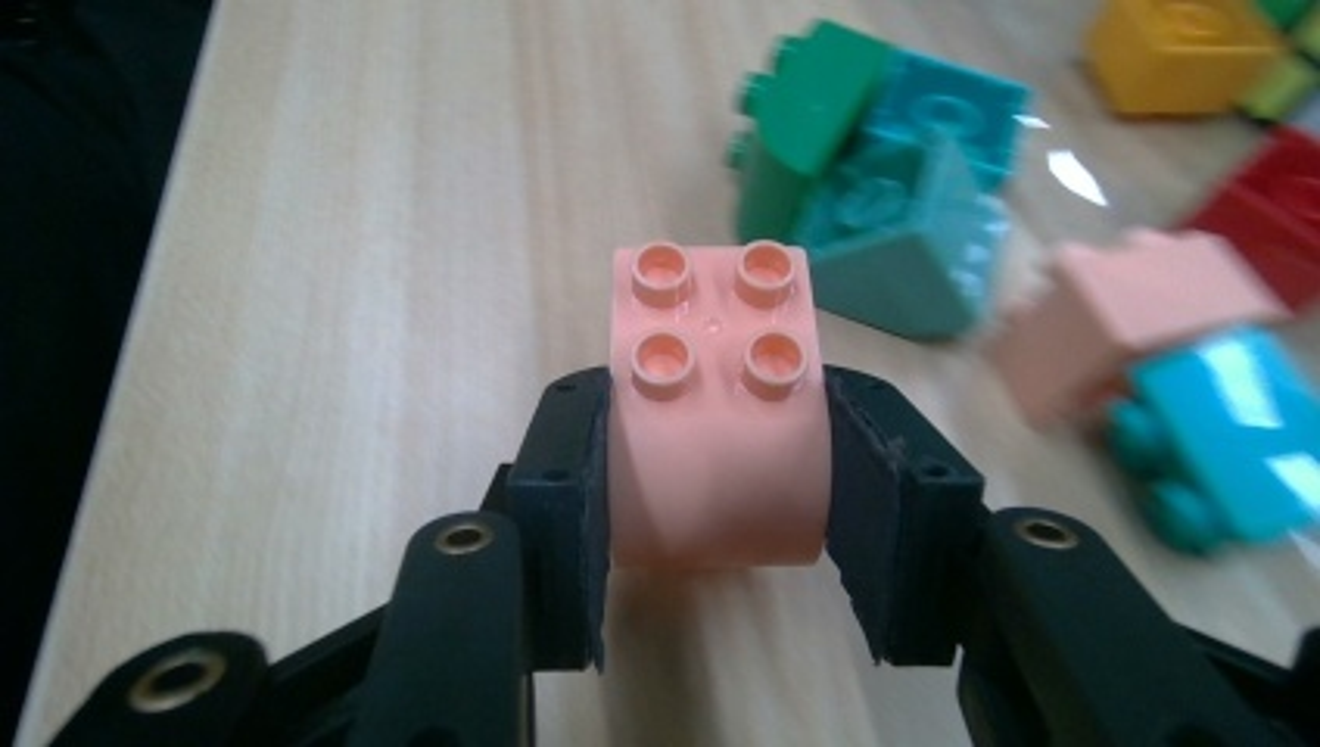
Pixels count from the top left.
Measured across, the pink brick at (717, 409) comes to 30 millimeters.
